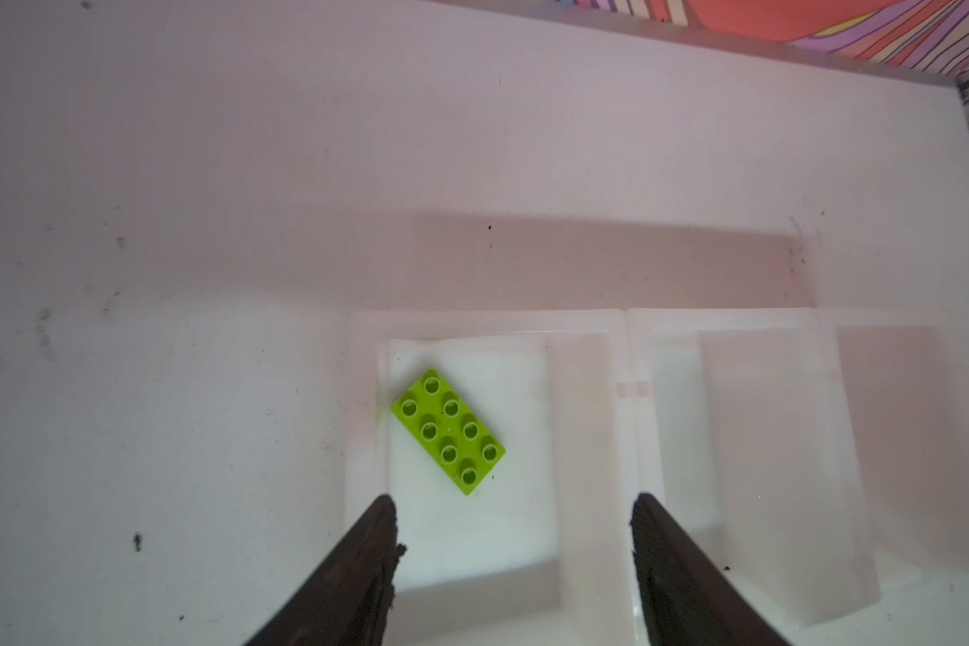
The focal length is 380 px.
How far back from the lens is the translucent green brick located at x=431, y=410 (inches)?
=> It's about 8.2 inches away.
